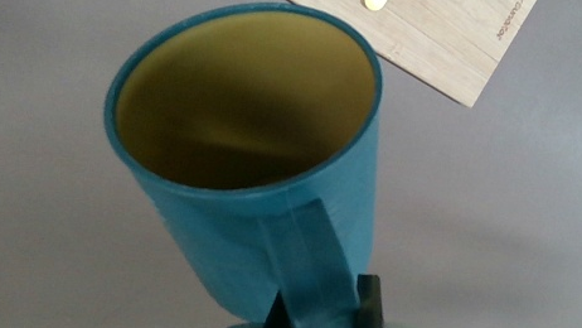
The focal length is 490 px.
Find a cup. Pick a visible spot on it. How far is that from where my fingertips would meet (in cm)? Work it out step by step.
Where the fingertips would meet: at (329, 321), depth ≈ 16.4 cm
Cup: at (243, 112), depth ≈ 18.5 cm
Ahead = object depth - fingertip depth = 18.5 - 16.4 = 2.1 cm
Right of the fingertips ≈ -3.4 cm
Down from the fingertips ≈ -7.1 cm
Total distance = √(ahead² + right² + down²) = √(2.1² + (-3.4)² + (-7.1)²) = 8.1 cm
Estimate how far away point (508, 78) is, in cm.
62.2
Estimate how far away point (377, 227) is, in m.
0.614
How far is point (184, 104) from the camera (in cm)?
16.9
